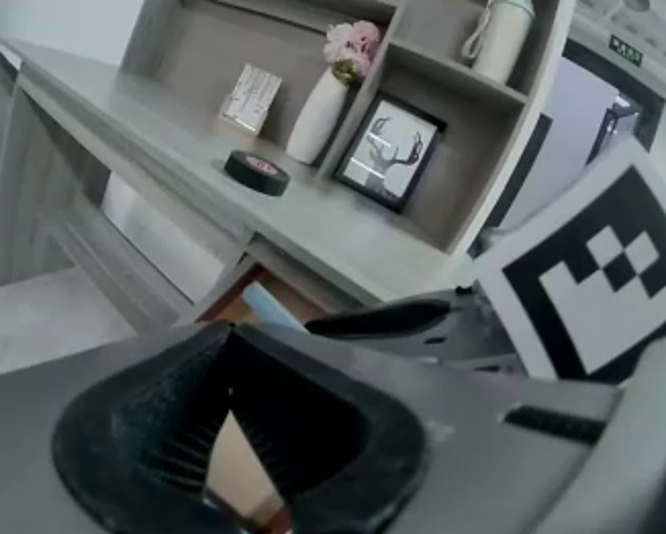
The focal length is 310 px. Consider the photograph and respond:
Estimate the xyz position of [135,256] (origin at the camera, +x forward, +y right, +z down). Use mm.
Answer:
(652, -465, -2)

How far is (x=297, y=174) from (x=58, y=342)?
0.78 meters

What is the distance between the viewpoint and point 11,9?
2.584 ft

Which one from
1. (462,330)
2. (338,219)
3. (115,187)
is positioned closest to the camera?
(462,330)

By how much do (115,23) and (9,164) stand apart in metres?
0.75

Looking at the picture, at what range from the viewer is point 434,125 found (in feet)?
1.92

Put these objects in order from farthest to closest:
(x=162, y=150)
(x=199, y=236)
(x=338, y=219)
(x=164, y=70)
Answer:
(x=164, y=70), (x=338, y=219), (x=199, y=236), (x=162, y=150)

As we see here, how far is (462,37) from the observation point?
52.3 centimetres

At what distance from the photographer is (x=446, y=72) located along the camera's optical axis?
47.7cm

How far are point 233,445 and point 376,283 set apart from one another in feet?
0.64

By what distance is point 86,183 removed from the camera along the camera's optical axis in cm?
66.5

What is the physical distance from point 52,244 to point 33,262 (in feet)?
0.28

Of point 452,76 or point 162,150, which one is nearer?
point 162,150

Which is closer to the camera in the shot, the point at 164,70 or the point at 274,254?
the point at 274,254

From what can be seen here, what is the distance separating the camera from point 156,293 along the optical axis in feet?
2.16

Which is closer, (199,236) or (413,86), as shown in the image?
(199,236)

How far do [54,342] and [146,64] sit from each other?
830 millimetres

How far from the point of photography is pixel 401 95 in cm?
58.7

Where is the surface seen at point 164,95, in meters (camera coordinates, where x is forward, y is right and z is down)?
(0.514, -0.346, -0.358)

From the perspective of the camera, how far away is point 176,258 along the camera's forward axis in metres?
0.81

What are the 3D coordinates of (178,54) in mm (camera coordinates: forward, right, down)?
(628, -394, -573)

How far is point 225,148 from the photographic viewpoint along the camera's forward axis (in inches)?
15.06

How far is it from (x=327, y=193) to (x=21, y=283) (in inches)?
37.16
